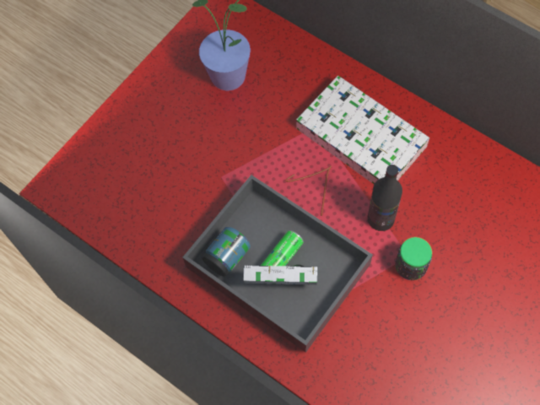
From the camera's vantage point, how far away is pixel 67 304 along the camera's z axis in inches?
117.20

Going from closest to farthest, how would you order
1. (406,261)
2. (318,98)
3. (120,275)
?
(120,275) < (406,261) < (318,98)

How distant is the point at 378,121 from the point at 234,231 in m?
0.54

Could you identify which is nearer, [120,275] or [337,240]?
[120,275]

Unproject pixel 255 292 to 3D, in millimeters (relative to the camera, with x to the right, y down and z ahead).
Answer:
(-39, 240, 2240)

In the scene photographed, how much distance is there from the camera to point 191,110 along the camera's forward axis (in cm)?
248.3

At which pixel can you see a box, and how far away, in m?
[361,132], 2.374 m

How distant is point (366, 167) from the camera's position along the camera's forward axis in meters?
2.33

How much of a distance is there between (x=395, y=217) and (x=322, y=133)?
1.057ft

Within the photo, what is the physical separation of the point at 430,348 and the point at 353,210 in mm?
433

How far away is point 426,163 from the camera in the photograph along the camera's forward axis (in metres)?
2.39

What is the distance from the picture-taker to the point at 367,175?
7.717 ft

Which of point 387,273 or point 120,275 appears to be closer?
point 120,275

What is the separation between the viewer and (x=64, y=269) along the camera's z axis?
2225 millimetres

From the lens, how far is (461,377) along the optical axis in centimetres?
213.4

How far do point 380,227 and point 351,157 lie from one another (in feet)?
0.71

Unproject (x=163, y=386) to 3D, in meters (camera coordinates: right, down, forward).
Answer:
(-0.365, 0.628, 2.870)

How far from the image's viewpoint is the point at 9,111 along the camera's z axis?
3.34 meters

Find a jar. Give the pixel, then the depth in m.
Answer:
(226, 251), 2.198 m
